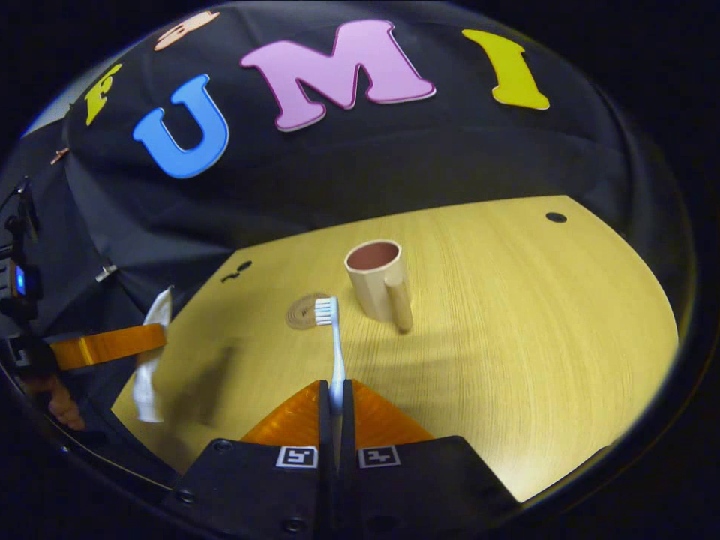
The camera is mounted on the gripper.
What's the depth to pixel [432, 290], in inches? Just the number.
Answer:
13.9
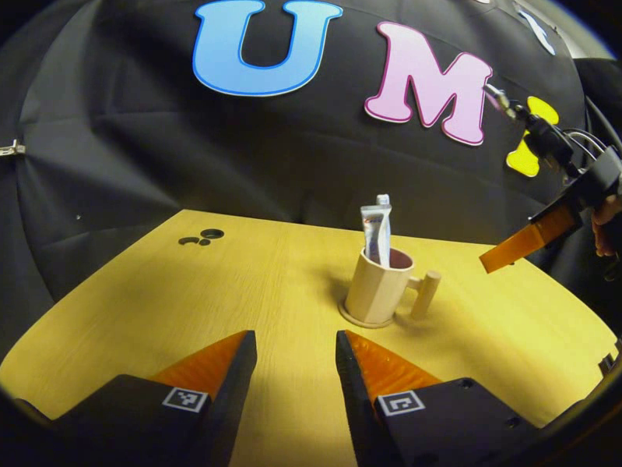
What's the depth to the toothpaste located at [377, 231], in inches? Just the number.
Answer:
12.7
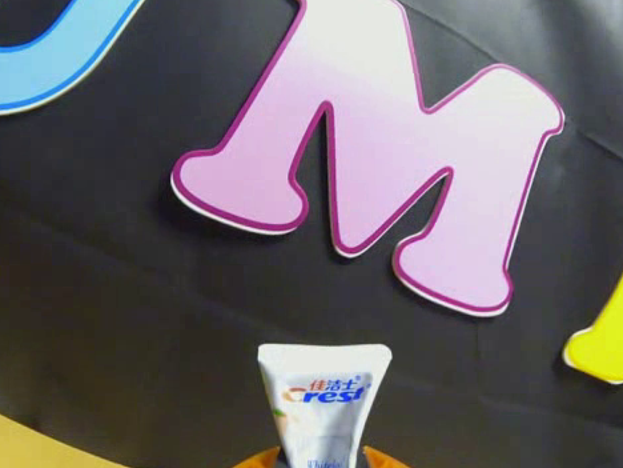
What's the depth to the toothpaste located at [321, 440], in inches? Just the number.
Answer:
4.6
